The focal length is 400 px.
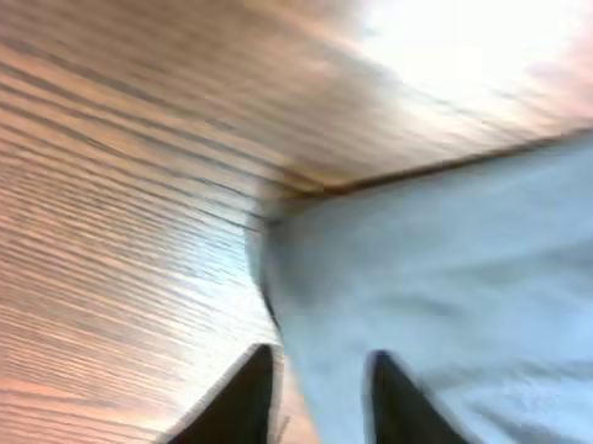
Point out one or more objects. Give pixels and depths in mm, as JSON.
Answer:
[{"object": "grey cloth", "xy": [509, 258], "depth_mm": 153}]

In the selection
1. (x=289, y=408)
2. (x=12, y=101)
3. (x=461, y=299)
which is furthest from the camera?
(x=289, y=408)

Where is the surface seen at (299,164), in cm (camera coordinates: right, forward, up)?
(0.1, 14.1, 2.0)

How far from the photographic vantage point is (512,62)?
119 mm

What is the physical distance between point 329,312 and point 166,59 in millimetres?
115

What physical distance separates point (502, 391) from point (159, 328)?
0.168m

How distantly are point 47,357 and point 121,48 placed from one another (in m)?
0.154

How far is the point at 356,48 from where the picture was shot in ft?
0.397

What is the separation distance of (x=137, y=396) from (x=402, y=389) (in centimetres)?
18.4

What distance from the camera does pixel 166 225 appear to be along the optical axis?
15.8 centimetres

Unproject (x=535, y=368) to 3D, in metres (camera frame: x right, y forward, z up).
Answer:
(0.114, 0.182, -0.070)

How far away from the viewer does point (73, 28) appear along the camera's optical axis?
12.6 centimetres

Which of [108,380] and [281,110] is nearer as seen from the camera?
[281,110]

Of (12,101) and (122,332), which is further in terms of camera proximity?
(122,332)

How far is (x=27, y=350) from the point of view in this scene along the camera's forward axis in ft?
0.655

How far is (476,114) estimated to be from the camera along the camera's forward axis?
12.7cm

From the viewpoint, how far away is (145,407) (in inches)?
8.49

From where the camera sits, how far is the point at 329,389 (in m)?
0.199
